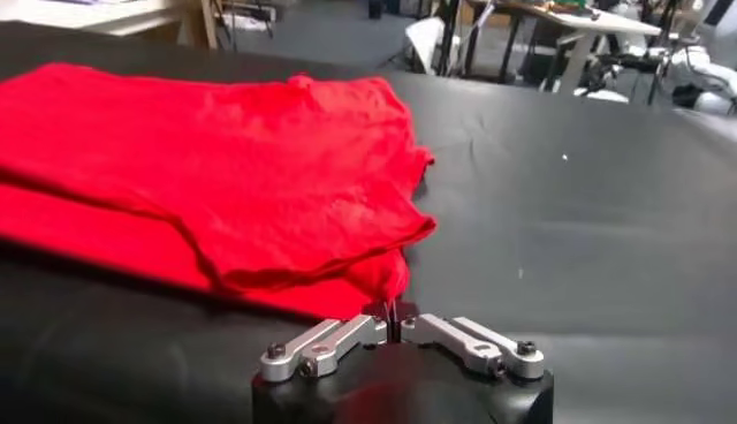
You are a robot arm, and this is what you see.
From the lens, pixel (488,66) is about 136.9in away.
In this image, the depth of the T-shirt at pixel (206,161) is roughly 13.0in.
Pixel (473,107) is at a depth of 20.8in.
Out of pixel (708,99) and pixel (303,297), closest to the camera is pixel (303,297).
